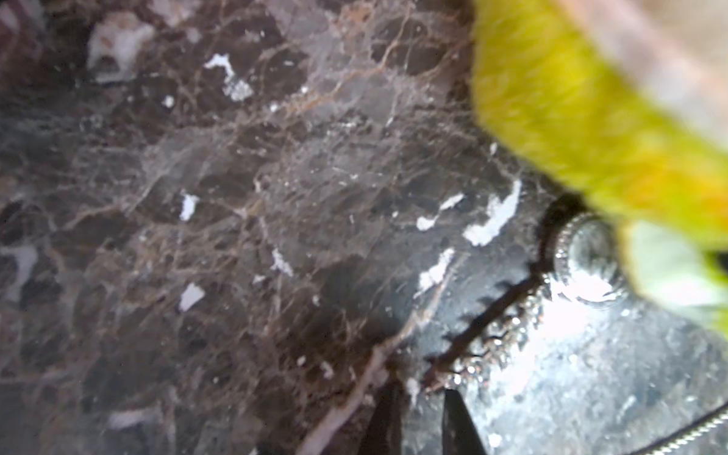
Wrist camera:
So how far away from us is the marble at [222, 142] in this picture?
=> 4.2 inches
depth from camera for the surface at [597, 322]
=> 4.5 inches
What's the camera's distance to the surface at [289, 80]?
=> 4.1 inches
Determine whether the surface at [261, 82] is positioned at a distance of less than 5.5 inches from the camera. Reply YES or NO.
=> YES
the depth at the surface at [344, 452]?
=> 4.5 inches
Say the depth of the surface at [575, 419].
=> 4.6 inches
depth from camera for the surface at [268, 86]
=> 4.1 inches
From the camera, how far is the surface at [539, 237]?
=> 4.4 inches
